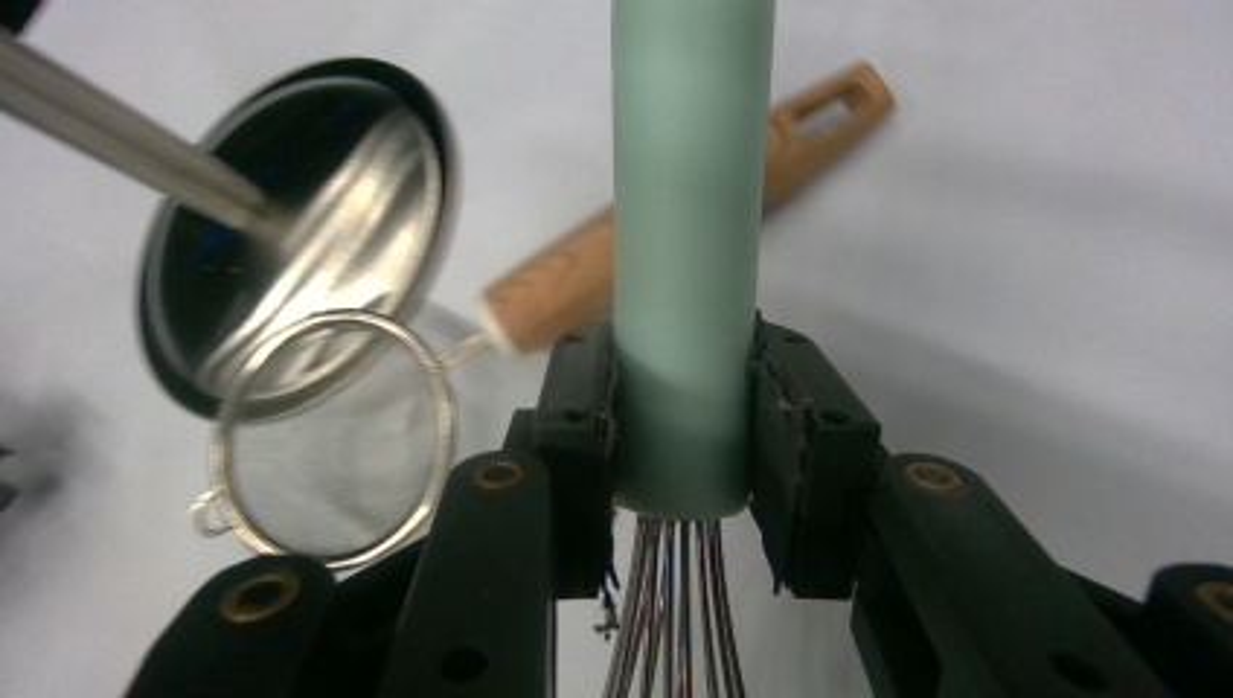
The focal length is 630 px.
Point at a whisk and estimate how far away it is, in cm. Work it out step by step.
Position in the image: (690, 248)
Opposite edges: (616, 348), (750, 349)
Span in pixels = √((750 − 616)² + (349 − 348)²) = 134 px
Actual span ≈ 2.0 cm
Distance = focal length × actual span ÷ span in pixels = 630 × 2.0 ÷ 134 = 9.4 cm
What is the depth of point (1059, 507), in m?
0.13
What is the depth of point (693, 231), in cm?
8.8
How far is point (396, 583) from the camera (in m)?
0.07
